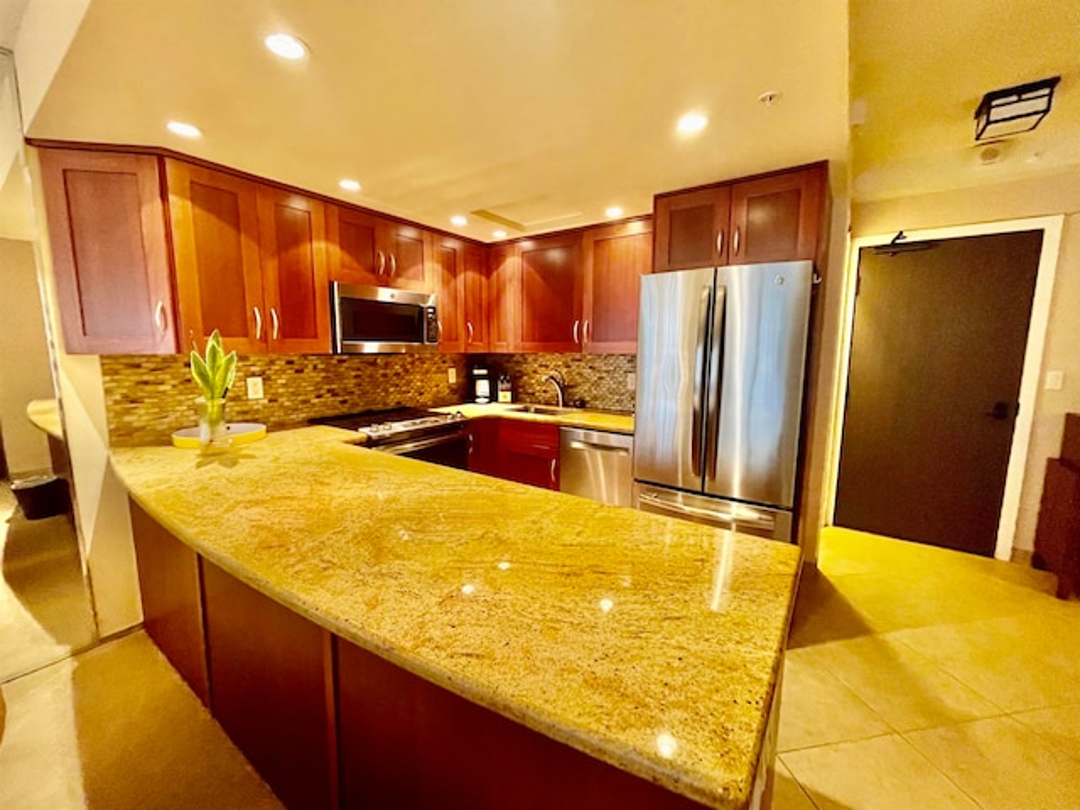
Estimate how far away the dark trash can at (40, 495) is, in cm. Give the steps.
Edges: (11, 492), (69, 492)
True size ≈ 28.9 cm
Apparent size = 69 - 11 = 58 px
Focal length ≈ 440 px
Distance = focal length × true size / apparent size = 440 × 28.9 / 58 = 219.2 cm
